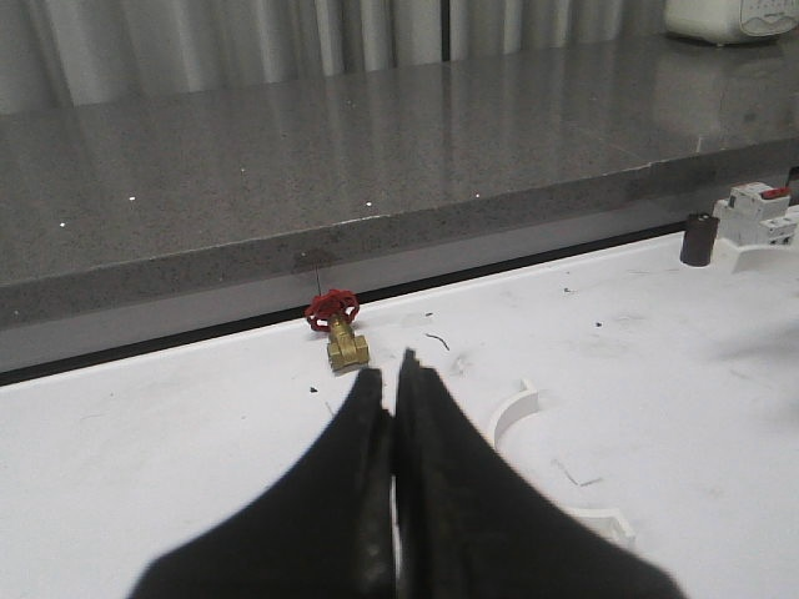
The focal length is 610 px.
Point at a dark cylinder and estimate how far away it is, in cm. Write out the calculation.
Pixel: (700, 225)
Edges: (692, 264), (704, 213)
Apparent size = √((704 - 692)² + (264 - 213)²) = 52 px
True size ≈ 5.5 cm
Distance from the camera = focal length × true size / apparent size = 610 × 5.5 / 52 = 64.5 cm
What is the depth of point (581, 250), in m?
0.705
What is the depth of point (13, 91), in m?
1.004
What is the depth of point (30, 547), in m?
0.403
